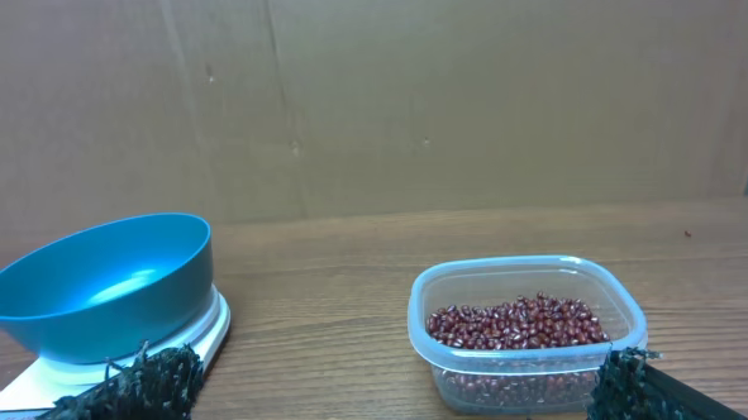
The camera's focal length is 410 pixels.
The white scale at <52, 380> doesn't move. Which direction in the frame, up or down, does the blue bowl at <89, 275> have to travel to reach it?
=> down
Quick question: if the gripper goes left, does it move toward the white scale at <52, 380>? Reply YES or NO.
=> YES
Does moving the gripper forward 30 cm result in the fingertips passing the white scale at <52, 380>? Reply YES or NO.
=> YES
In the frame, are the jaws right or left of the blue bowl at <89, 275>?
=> right
